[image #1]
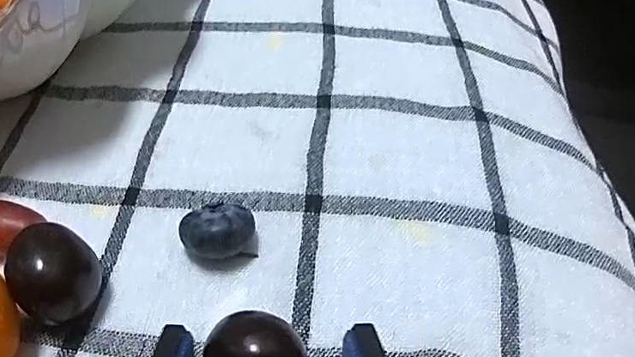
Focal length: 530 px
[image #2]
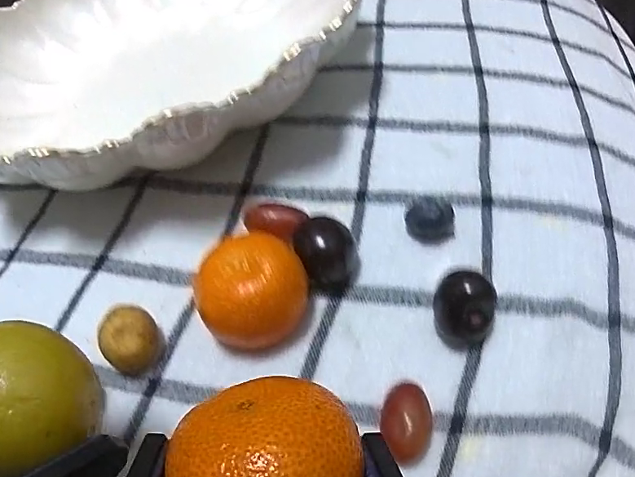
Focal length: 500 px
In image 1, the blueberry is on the left.
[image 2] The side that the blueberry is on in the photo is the right.
